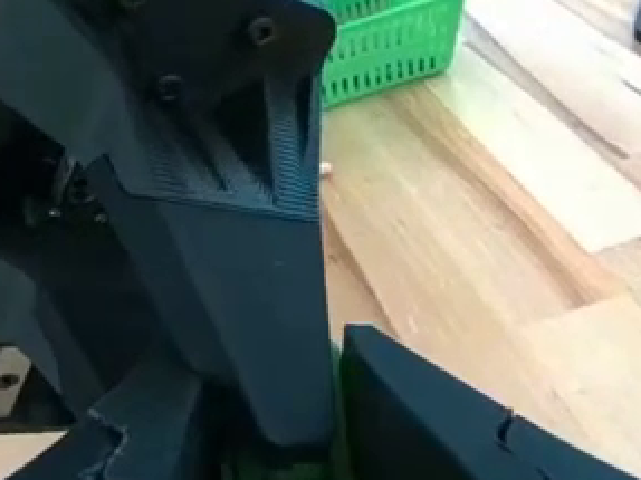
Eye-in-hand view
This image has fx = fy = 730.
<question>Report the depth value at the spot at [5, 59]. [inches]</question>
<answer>4.1 in</answer>
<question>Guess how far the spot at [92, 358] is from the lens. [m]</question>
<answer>0.108 m</answer>
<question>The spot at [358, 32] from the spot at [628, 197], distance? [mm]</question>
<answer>169 mm</answer>
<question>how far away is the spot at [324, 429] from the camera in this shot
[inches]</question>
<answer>3.6 in</answer>
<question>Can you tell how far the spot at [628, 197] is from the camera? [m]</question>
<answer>0.360 m</answer>
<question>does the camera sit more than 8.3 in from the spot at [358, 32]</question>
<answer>yes</answer>
